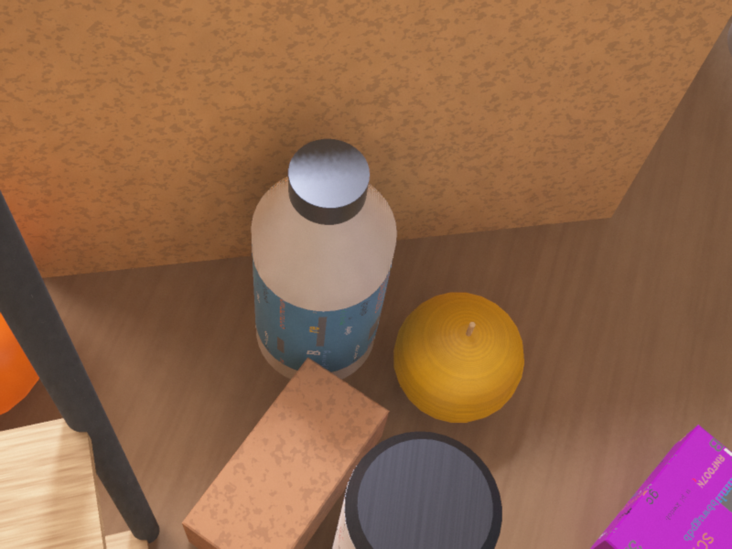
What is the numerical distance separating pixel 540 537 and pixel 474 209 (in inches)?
6.42

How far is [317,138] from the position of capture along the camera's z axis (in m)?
0.433

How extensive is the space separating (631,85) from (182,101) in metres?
0.190

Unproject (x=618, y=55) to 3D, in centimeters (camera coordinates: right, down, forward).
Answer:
(10.3, -8.9, 41.4)

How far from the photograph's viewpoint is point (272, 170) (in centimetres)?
45.1

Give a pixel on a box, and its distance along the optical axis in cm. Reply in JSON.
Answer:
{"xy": [289, 467], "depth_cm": 43.4}

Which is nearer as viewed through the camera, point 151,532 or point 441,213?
point 151,532

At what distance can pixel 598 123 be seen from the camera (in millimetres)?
459

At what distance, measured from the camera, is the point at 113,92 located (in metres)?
0.384

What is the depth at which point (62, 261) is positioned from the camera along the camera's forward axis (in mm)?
494

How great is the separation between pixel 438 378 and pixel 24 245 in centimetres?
26.2

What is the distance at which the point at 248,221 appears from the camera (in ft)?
1.602

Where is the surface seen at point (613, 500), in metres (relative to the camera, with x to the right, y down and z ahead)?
(0.117, 0.106, 0.478)

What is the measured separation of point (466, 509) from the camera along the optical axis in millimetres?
335

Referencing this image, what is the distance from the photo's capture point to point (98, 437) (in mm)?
315

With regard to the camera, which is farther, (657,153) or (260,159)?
(657,153)

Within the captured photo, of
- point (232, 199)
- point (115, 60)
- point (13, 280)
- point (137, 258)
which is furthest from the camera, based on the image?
point (137, 258)

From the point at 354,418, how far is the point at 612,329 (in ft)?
0.503

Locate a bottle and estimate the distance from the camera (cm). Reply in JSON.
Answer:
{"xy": [321, 261], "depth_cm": 39.3}
